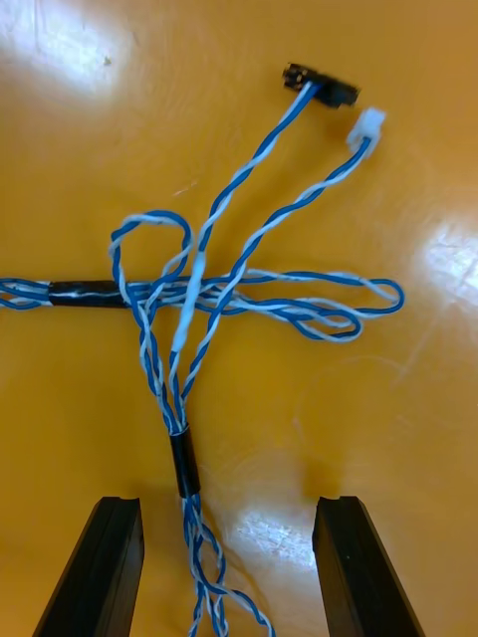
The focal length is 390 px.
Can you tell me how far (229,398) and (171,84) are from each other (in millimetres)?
73

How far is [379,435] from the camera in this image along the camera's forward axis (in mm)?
103

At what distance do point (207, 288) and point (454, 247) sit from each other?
0.187ft

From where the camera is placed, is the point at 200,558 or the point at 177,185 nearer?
the point at 177,185

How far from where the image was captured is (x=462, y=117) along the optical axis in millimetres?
82

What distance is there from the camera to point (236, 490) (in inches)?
4.29

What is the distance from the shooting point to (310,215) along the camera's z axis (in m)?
0.09

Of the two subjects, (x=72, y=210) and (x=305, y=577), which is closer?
(x=72, y=210)

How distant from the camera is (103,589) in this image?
0.248ft

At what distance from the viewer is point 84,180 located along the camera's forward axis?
87mm

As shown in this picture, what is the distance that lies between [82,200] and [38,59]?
0.095 feet

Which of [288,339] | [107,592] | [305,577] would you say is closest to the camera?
[107,592]

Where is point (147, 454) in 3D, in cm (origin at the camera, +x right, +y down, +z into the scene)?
(-2.2, 3.7, 10.6)

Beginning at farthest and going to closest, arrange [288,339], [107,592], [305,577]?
[305,577] → [288,339] → [107,592]

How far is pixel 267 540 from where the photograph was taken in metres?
0.11

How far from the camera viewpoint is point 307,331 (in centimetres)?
9.5

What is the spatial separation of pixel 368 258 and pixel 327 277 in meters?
0.01

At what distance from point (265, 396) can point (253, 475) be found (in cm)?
2.4

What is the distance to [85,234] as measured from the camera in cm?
9.0

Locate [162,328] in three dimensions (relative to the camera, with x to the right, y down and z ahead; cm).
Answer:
(-1.6, 0.3, 9.4)

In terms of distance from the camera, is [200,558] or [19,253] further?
[200,558]

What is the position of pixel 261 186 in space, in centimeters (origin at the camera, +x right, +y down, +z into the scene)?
(0.7, -2.9, 8.6)

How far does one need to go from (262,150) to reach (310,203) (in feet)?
0.06
